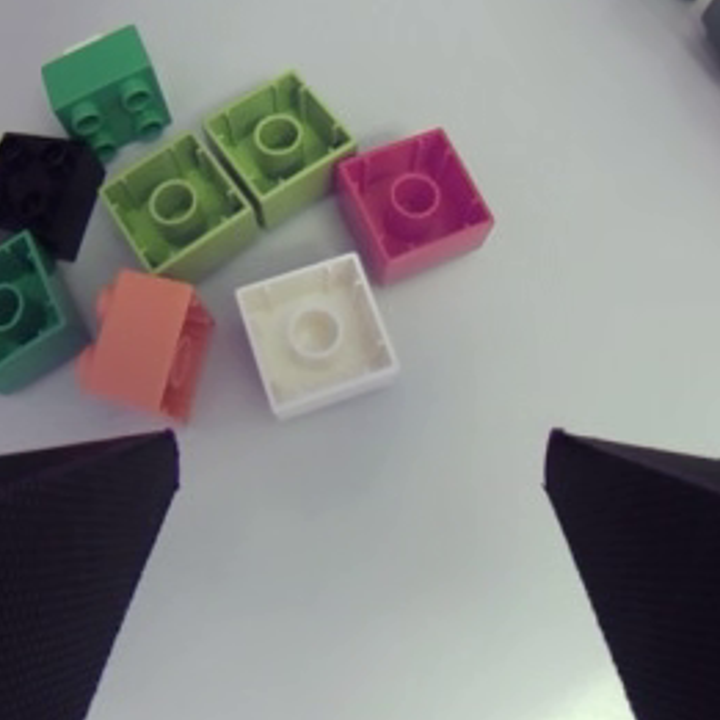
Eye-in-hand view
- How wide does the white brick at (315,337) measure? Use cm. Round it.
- 3cm
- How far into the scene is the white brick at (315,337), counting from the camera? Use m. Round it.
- 0.15m
